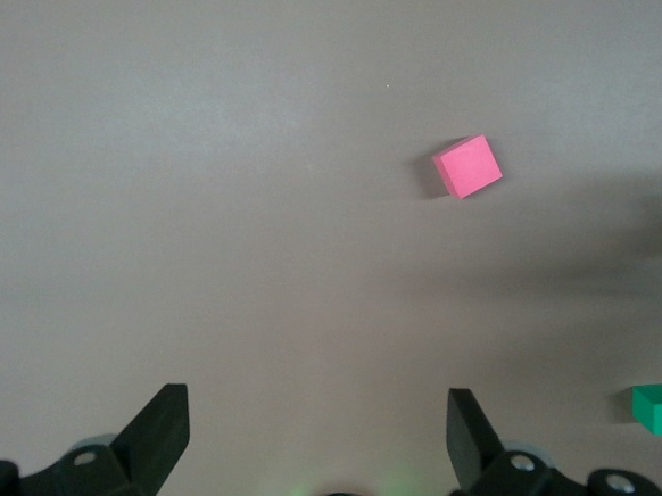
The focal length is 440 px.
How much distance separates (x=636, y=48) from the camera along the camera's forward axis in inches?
21.80

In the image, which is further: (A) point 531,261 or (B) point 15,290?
(B) point 15,290

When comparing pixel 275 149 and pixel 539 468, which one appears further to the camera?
pixel 275 149

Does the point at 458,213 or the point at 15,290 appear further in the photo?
the point at 15,290

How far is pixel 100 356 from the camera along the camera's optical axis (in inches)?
27.18

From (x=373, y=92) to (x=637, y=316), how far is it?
50.1 cm

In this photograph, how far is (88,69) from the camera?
60.2 centimetres

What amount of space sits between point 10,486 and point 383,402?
62.6cm

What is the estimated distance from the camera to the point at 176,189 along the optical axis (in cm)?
62.9

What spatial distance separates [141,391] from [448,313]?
49.1 centimetres

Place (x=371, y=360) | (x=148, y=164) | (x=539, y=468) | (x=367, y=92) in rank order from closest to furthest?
(x=539, y=468), (x=367, y=92), (x=148, y=164), (x=371, y=360)

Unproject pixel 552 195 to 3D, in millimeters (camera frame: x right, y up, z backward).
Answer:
(307, 73, -599)

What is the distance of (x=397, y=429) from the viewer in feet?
2.25

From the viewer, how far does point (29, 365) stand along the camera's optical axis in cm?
70.1

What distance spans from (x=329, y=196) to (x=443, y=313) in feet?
0.78

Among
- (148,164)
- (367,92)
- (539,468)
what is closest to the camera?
(539,468)

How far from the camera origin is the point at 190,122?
23.95 inches

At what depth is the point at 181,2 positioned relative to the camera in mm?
577

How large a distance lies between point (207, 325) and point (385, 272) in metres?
0.28

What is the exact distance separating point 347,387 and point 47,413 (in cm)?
48.4

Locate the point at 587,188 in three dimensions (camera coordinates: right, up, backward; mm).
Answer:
(355, 83, -594)

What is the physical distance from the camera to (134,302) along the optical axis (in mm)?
668

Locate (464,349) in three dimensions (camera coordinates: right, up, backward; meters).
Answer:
(0.200, -0.152, -0.653)
